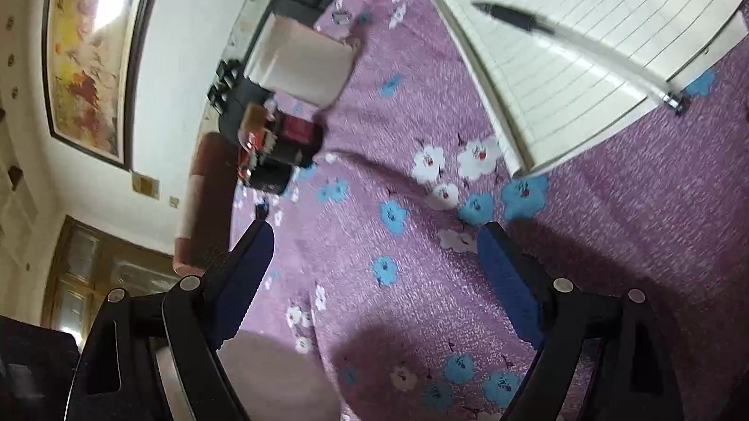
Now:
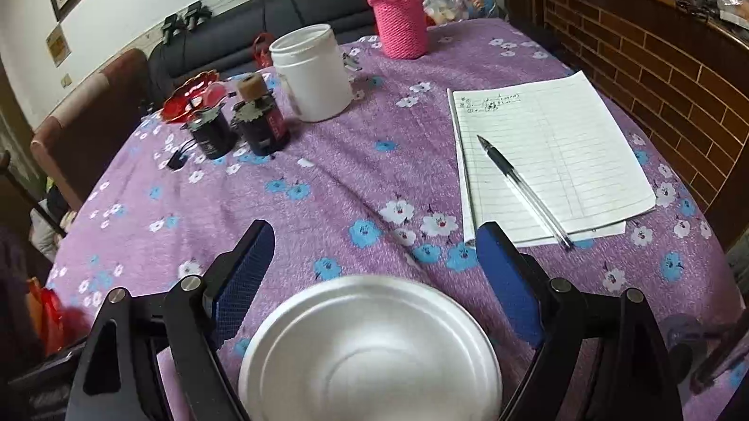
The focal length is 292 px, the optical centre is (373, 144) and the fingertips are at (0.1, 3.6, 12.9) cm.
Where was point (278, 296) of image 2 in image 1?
[358, 314]
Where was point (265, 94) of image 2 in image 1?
[270, 115]
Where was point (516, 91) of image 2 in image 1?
out of view
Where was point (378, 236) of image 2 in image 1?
[403, 219]
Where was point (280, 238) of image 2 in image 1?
[342, 248]
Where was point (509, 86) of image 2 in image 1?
out of view
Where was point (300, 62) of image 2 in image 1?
[269, 68]
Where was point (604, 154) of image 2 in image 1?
out of view
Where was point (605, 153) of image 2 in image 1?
out of view
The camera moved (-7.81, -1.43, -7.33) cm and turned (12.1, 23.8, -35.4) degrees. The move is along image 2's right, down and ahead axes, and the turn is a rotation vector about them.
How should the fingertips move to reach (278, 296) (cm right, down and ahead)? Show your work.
Same point in image 1: (358, 314)
Lens distortion: significant, but it mostly cancels in the depth
With the camera's turn undone = (358, 314) rotated by (-12.1, -23.8, 35.4) degrees = (49, 354)
Disparity in x = 49 - 278 = -229 px
Pixels from centre = 49 - 373 = -324 px
Depth = (focal length * move right - pixels from centre * move ahead) / disparity = (292 * (-7.81) - (-324) * (-7.33)) / (-229) = (-2280.52 - 2374.92) / (-229) = -4655.44 / (-229) = 20.3 cm
Right of the camera: about -7.6 cm
Down from the camera: about 12.2 cm
Offset = (right, down, depth) - fingertips = (-7.6, 12.2, 20.3) - (0.1, 3.6, 12.9) = (-7.7, 8.6, 7.4) cm
Would closing now pinch that exact spot? no
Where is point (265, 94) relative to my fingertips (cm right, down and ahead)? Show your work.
Same point in image 1: (270, 115)
Lens distortion: small
With the camera's turn undone = (270, 115) rotated by (-12.1, -23.8, 35.4) degrees = (142, 65)
Disparity in x = 142 - 265 = -123 px
Pixels from centre = 142 - 373 = -231 px
Depth = (focal length * move right - pixels from centre * move ahead) / disparity = (292 * (-7.81) - (-231) * (-7.33)) / (-123) = (-2280.52 - 1693.23) / (-123) = -3973.75 / (-123) = 32.3 cm
Right of the camera: about -12.7 cm
Down from the camera: about -5.9 cm
Offset = (right, down, depth) - fingertips = (-12.7, -5.9, 32.3) - (0.1, 3.6, 12.9) = (-12.8, -9.5, 19.4) cm
Would closing now pinch that exact spot? no
